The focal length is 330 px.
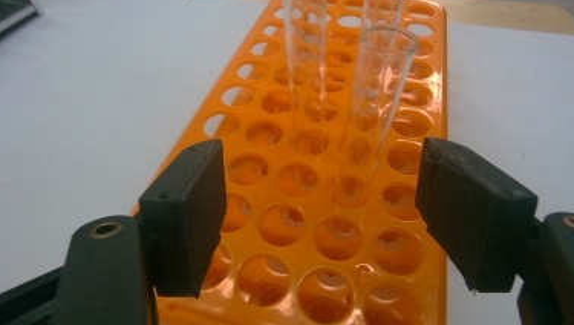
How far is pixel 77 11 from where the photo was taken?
0.347 m

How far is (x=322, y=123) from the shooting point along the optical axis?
0.162m

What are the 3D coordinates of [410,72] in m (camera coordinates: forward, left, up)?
(0.188, -0.071, 0.051)

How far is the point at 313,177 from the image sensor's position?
14.5 cm

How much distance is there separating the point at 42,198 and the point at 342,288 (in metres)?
0.190

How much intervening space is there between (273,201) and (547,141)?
196 mm

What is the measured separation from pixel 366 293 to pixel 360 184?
1.71 inches

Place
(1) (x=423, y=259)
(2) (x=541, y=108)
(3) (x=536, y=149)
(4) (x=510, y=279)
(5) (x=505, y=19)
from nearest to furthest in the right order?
(4) (x=510, y=279) < (1) (x=423, y=259) < (3) (x=536, y=149) < (2) (x=541, y=108) < (5) (x=505, y=19)

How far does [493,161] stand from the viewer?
8.07 inches

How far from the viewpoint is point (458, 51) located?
27.9 centimetres

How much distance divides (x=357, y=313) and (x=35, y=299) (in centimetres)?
8.7

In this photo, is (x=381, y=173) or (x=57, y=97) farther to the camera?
(x=57, y=97)

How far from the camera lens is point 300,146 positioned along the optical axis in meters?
0.155

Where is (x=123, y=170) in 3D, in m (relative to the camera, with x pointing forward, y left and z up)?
(0.214, 0.104, -0.005)

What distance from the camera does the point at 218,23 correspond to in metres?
0.320

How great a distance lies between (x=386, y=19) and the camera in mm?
128

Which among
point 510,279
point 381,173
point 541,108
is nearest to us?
point 510,279

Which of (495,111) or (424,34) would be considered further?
(495,111)

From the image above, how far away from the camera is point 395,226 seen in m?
0.127

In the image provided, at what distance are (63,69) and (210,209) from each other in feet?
0.900

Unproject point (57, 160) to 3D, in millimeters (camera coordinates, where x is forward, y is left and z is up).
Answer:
(222, 151, 1)

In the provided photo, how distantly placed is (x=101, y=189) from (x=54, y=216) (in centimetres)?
2.8

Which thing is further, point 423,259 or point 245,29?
point 245,29
